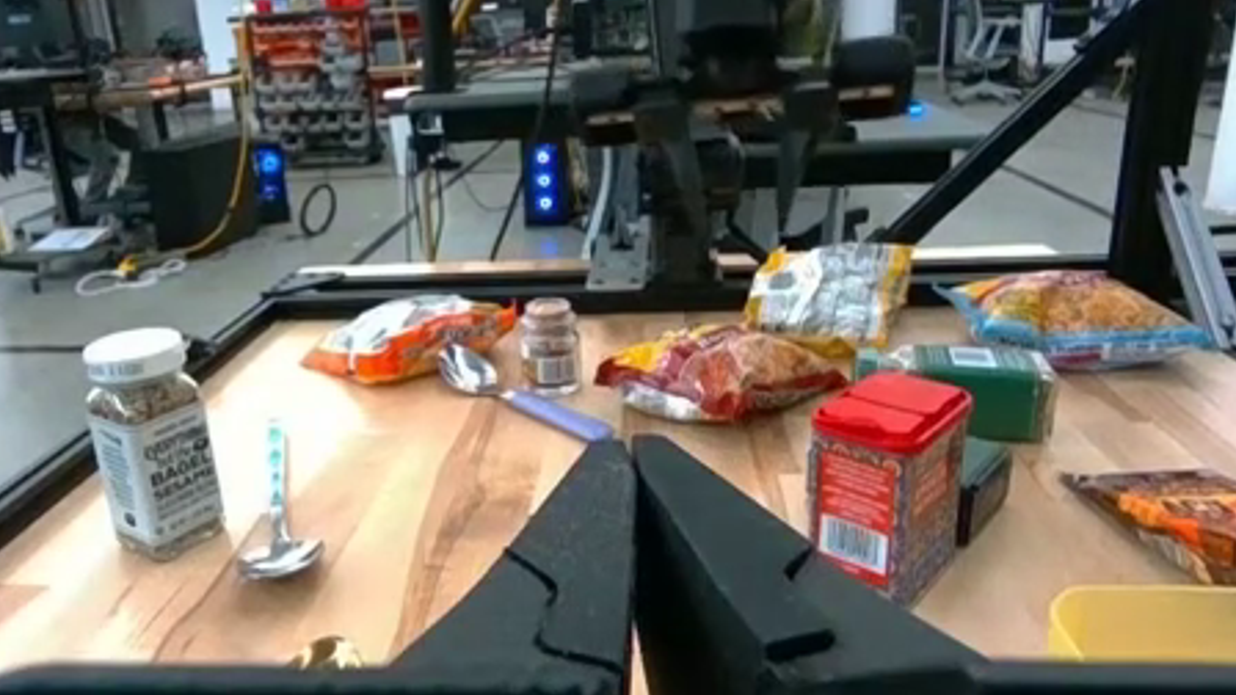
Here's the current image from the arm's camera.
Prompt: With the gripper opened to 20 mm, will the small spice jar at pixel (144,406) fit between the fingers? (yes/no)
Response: no

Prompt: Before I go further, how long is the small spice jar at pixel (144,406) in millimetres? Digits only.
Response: 115

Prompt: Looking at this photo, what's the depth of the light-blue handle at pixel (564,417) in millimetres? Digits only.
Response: 564

